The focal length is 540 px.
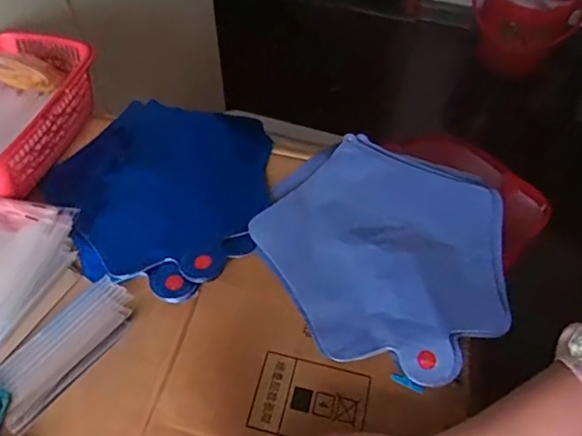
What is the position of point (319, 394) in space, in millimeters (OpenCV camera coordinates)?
(24, 148, 449)

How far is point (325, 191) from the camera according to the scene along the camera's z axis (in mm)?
567

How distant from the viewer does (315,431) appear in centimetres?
43.2

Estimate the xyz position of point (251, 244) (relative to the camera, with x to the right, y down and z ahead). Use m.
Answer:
(-0.038, 0.026, 0.525)

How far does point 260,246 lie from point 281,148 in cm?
15.1

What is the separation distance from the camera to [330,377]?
1.499 ft

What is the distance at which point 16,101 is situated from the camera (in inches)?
24.50

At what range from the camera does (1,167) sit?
519 mm

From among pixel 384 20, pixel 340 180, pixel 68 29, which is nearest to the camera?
pixel 340 180

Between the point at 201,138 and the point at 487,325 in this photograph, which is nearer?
the point at 487,325

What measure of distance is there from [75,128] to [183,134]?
12.7 centimetres

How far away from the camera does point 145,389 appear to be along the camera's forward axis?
0.442m

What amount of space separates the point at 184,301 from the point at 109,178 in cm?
18.7

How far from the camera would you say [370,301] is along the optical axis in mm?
493

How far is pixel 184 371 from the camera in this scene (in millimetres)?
455

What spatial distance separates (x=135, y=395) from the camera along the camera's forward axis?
43.9 centimetres

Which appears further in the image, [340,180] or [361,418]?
[340,180]

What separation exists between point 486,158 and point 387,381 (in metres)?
0.547

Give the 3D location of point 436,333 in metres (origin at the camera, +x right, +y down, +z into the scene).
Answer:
(0.127, 0.100, 0.468)

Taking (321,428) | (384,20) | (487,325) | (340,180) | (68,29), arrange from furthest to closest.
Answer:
1. (384,20)
2. (68,29)
3. (340,180)
4. (487,325)
5. (321,428)

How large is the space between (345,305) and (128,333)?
19.2 centimetres

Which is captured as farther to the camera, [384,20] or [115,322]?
[384,20]

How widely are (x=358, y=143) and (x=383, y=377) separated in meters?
0.267
